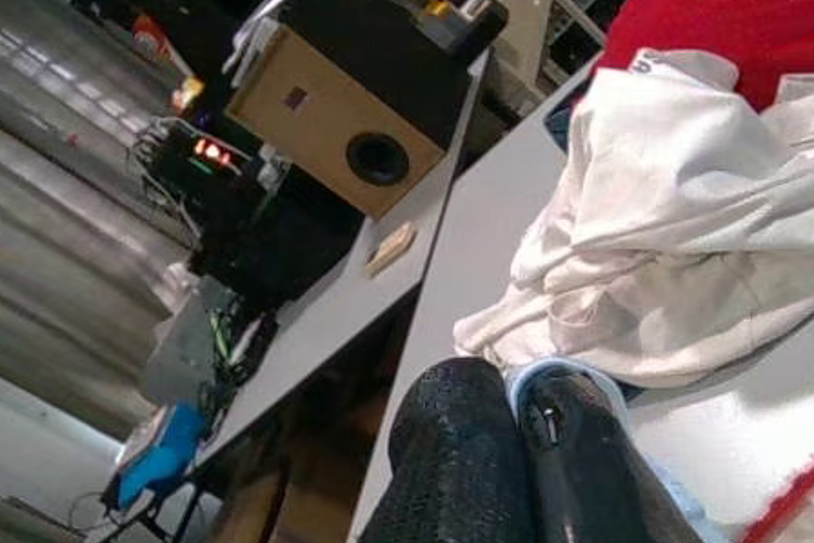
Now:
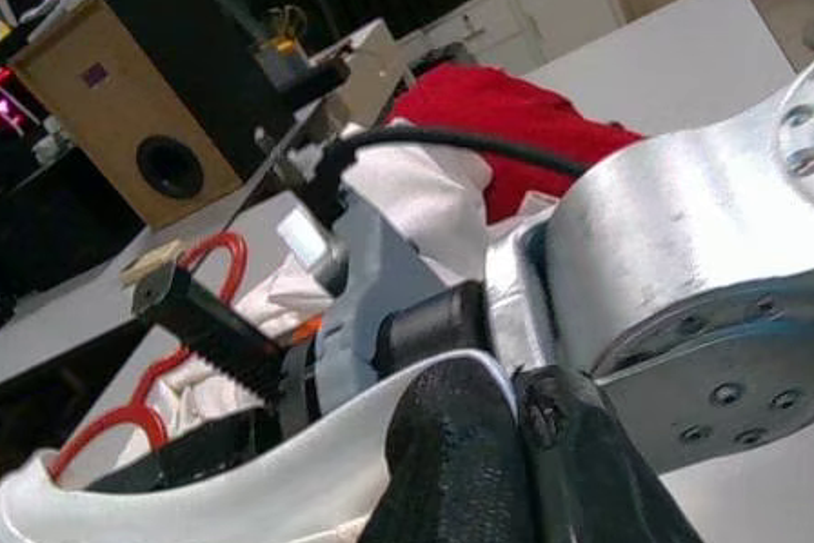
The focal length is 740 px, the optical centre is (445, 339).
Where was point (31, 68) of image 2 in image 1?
[244, 109]
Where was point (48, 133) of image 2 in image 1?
[265, 161]
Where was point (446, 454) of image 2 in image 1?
on the gripper
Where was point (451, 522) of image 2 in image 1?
on the gripper
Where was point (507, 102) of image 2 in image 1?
out of view
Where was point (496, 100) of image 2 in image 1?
out of view
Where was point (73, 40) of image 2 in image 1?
[271, 72]
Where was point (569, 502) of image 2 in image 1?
on the gripper
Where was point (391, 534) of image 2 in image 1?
on the gripper
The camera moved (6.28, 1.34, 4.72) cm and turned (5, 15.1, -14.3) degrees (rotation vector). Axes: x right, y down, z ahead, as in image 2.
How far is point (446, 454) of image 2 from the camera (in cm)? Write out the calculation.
Match in image 1: it moves with the camera, so can't triangulate
Depth ≈ 7.1 cm
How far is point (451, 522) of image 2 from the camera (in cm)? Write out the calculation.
Match in image 1: it moves with the camera, so can't triangulate
Depth ≈ 6.2 cm
